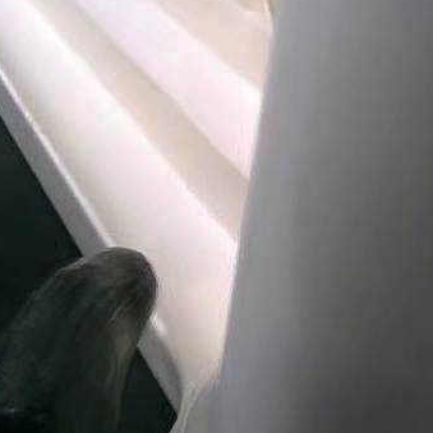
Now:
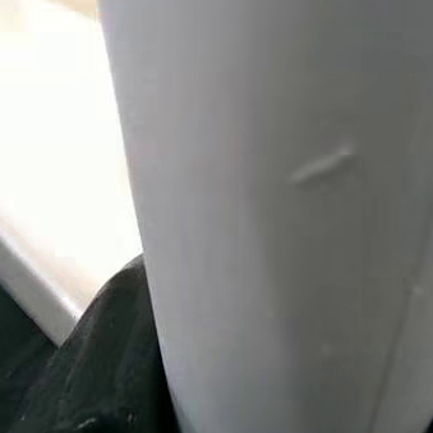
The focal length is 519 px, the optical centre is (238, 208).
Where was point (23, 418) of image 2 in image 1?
on the gripper
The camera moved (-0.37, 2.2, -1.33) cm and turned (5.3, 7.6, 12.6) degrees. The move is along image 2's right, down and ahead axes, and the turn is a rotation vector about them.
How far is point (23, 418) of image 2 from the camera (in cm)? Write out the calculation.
In image 1: it moves with the camera, so can't triangulate
Depth ≈ 5.7 cm
